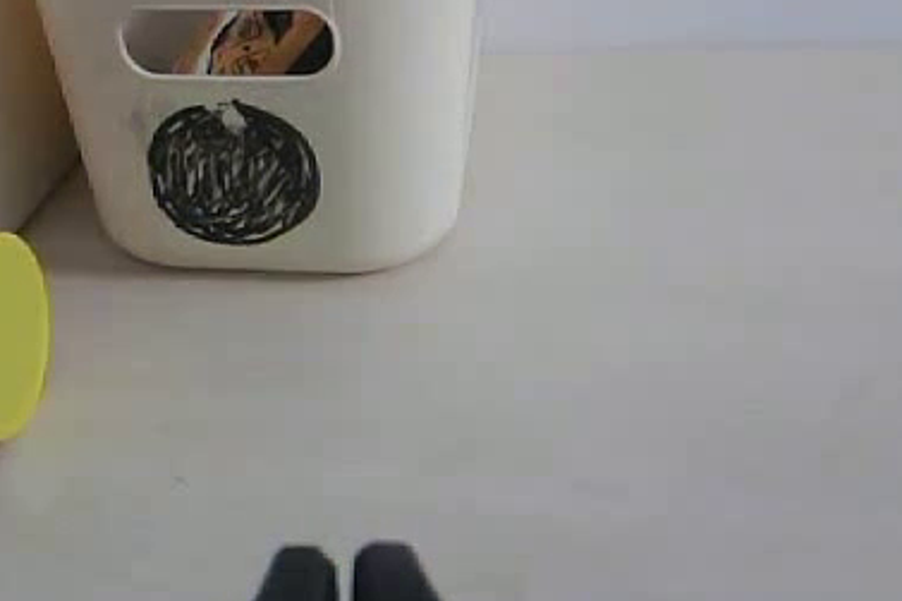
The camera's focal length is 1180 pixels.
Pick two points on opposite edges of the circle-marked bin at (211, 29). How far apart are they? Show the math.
Real span: about 16.2 cm
Opposite edges: (49, 29), (477, 29)
Span in pixels = 477 - 49 = 428 px
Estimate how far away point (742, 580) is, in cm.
34.4
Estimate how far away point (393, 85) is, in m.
0.433
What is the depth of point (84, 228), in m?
0.533
